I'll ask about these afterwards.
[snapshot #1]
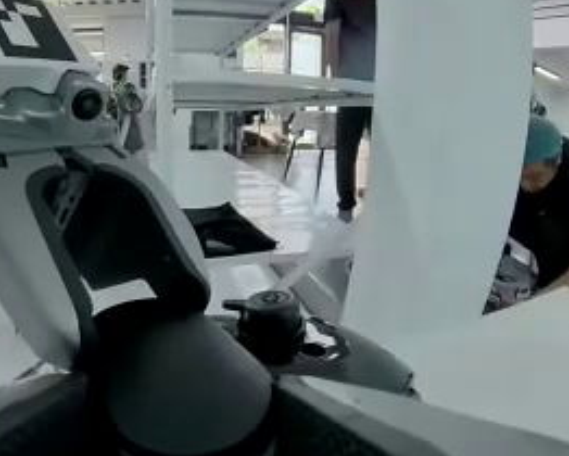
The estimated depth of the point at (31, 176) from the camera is 4 in.
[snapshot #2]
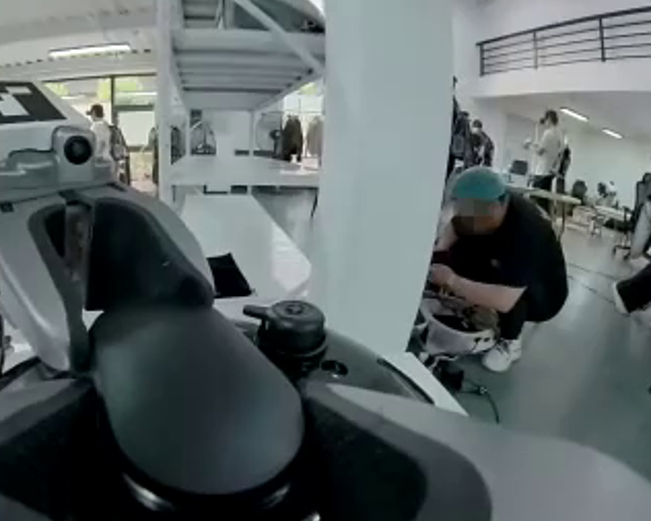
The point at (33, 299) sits 3 in from the camera.
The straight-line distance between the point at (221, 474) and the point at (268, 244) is 60 in.
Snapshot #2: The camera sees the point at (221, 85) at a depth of 56 in.
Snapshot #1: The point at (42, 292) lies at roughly 3 in from the camera.
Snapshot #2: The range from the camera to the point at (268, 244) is 61 in.
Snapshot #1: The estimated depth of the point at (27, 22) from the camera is 5 in.
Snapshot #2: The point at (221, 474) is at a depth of 3 in.
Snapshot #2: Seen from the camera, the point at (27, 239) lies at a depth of 4 in.
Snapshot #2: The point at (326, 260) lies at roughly 33 in from the camera.
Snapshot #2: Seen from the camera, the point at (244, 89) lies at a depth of 62 in.
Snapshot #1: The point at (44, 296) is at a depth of 3 in.
